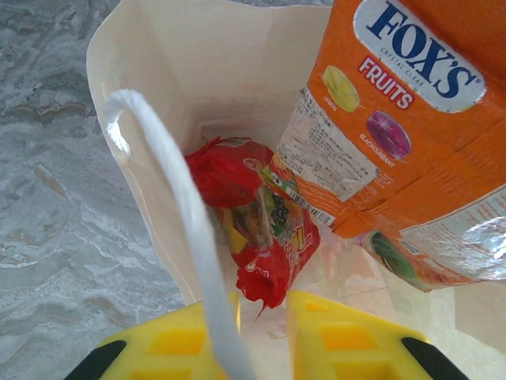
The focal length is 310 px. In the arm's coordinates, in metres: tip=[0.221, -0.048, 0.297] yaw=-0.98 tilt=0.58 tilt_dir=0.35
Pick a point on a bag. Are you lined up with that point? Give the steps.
Bag: at (245, 94)
Going straight down, the gripper lands at: (224, 247)
Error right in the image: about 0.009 m
Error up in the image: about 0.126 m
Image right, in the arm's axes = (cos(yaw), sin(yaw)) = (cos(-0.98), sin(-0.98)) = (0.557, -0.830)
Image up, in the arm's axes = (-sin(yaw), cos(yaw)) = (0.830, 0.557)
Move = error right * image right + error up * image up = 0.009 * (0.557, -0.830) + 0.126 * (0.830, 0.557) = (0.110, 0.063) m
Goal = tip + move = (0.221, -0.048) + (0.110, 0.063) = (0.331, 0.015) m
Distance to move = sqrt(0.110^2 + 0.063^2) = 0.127 m
Lined up (within 0.02 m)? 0.127 >= 0.02, so no
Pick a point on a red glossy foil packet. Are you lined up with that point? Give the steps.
Red glossy foil packet: at (273, 237)
Going straight down, the gripper lands at: (224, 247)
Error right in the image: about 0.036 m
Error up in the image: about 0.016 m
Image right, in the arm's axes = (cos(yaw), sin(yaw)) = (cos(-0.98), sin(-0.98)) = (0.557, -0.830)
Image up, in the arm's axes = (-sin(yaw), cos(yaw)) = (0.830, 0.557)
Move = error right * image right + error up * image up = 0.036 * (0.557, -0.830) + 0.016 * (0.830, 0.557) = (0.033, -0.021) m
Goal = tip + move = (0.221, -0.048) + (0.033, -0.021) = (0.254, -0.069) m
Distance to move = sqrt(0.033^2 + (-0.021)^2) = 0.039 m
Lined up (within 0.02 m)? 0.039 >= 0.02, so no
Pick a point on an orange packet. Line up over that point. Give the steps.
Orange packet: at (399, 103)
Going straight down, the gripper lands at: (224, 247)
Error right in the image: about 0.044 m
Error up in the image: about 0.063 m
Image right, in the arm's axes = (cos(yaw), sin(yaw)) = (cos(-0.98), sin(-0.98)) = (0.557, -0.830)
Image up, in the arm's axes = (-sin(yaw), cos(yaw)) = (0.830, 0.557)
Move = error right * image right + error up * image up = 0.044 * (0.557, -0.830) + 0.063 * (0.830, 0.557) = (0.077, -0.001) m
Goal = tip + move = (0.221, -0.048) + (0.077, -0.001) = (0.298, -0.049) m
Distance to move = sqrt(0.077^2 + (-0.001)^2) = 0.077 m
Lined up to begin with (within 0.02 m)? 0.077 >= 0.02, so no
